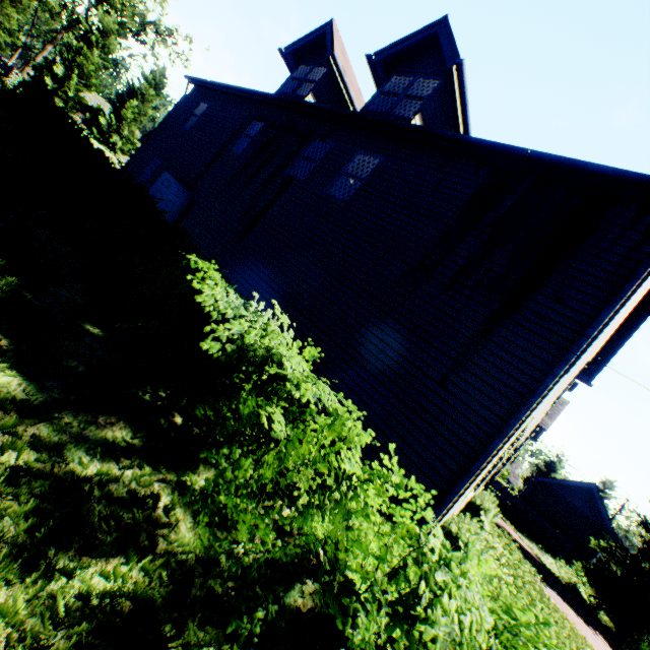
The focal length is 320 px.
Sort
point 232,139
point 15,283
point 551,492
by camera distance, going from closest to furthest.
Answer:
point 15,283 → point 232,139 → point 551,492

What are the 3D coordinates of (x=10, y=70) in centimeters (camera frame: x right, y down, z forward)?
(-3101, -2510, 3206)

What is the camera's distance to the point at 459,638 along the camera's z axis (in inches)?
59.7

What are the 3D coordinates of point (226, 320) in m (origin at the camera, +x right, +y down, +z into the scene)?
(-0.96, -0.04, 3.19)

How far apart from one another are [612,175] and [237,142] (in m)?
11.9

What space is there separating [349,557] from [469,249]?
5.82m

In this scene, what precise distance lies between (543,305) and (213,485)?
5766 millimetres

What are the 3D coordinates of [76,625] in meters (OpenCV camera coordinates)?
(-1.21, 1.47, 1.59)

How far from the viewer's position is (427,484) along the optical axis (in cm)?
535

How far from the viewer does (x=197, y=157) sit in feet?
44.4

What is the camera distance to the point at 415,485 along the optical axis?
2.66 metres

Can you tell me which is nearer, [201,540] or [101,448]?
[201,540]

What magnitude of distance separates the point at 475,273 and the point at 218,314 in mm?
5191

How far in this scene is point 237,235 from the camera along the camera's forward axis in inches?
405

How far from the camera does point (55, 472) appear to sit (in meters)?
2.12

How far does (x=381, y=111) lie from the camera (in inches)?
420

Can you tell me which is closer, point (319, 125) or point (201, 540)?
point (201, 540)

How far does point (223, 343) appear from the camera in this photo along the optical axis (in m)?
2.90

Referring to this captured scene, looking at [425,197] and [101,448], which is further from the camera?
[425,197]

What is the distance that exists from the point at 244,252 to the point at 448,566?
9.31m

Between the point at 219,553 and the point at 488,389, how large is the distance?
15.7 ft

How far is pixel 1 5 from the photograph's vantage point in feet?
88.5

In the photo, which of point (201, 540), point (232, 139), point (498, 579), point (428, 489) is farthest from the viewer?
point (232, 139)
